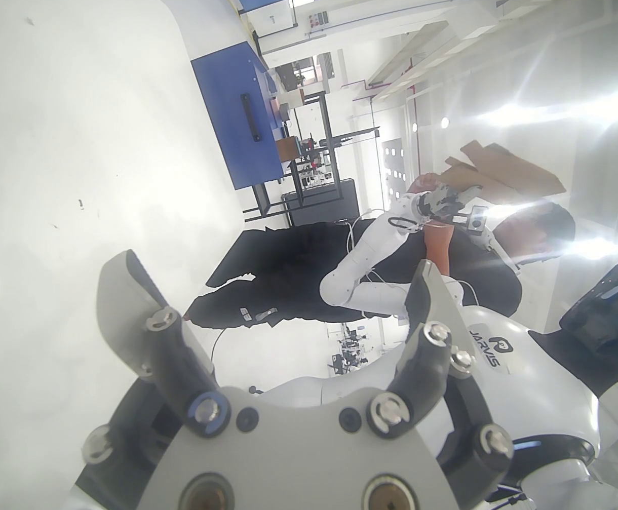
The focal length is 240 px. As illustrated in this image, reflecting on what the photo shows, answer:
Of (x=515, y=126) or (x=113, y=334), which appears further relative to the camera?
(x=515, y=126)

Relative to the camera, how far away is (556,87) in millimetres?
3739

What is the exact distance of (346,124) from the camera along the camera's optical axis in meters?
6.76

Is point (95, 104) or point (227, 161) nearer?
point (95, 104)

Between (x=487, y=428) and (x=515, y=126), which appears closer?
(x=487, y=428)

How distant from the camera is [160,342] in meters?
0.07

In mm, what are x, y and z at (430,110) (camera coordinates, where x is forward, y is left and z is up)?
(6186, -3151, 3756)

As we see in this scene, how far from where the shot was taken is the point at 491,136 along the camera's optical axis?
4.88 m

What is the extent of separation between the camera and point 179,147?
48.7cm

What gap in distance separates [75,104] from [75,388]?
12.64 inches

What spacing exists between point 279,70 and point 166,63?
7070 millimetres

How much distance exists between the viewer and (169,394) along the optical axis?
2.41 inches

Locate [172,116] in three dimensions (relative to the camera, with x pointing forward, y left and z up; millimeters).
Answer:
(481, 283, 287)

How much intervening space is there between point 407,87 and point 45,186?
8314 millimetres

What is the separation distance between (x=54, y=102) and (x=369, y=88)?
8.16 metres

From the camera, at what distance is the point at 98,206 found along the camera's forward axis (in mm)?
277

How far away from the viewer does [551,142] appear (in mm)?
3970

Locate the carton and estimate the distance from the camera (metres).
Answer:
[503, 173], 0.412 metres
